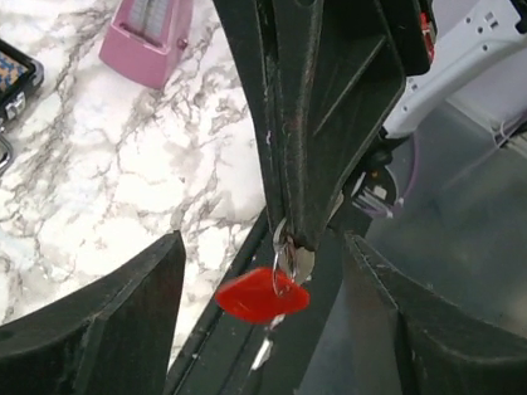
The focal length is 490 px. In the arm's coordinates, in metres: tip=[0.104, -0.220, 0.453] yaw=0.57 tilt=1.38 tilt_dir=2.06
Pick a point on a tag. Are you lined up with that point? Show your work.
Tag: at (248, 297)
Where the gripper would land if lowered vertically: (122, 387)
Gap right in the image ≈ 0.004 m
Gap up in the image ≈ -0.009 m (measured in the arm's xy plane; from this camera angle, the point appears above the landing spot)
Image right, in the arm's axes = (cos(yaw), sin(yaw)) = (cos(0.57), sin(0.57)) = (0.842, 0.540)
Image up, in the arm's axes = (-sin(yaw), cos(yaw)) = (-0.540, 0.842)
Move = gap right × image right + gap up × image up = 0.004 × (0.842, 0.540) + (-0.009) × (-0.540, 0.842) = (0.008, -0.005) m
New position = tip + move = (0.104, -0.220) + (0.008, -0.005) = (0.112, -0.225) m
Distance to move = √(0.008² + (-0.005)²) = 0.009 m
Lined up (within 0.02 m)? 0.009 < 0.02, so yes
